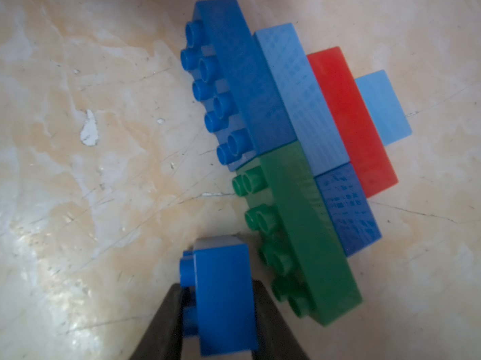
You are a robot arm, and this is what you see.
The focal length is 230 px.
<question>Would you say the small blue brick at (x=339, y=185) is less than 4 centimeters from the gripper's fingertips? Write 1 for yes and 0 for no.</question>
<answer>0</answer>
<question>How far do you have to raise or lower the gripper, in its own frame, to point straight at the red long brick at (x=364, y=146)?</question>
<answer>5.2 centimeters up</answer>
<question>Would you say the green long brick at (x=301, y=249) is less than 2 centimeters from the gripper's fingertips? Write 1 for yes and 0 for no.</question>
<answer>0</answer>
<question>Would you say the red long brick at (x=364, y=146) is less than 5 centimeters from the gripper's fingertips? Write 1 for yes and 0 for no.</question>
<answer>0</answer>
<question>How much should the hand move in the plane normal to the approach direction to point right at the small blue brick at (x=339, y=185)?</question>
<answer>5.2 centimeters to the right / 4.0 centimeters up</answer>
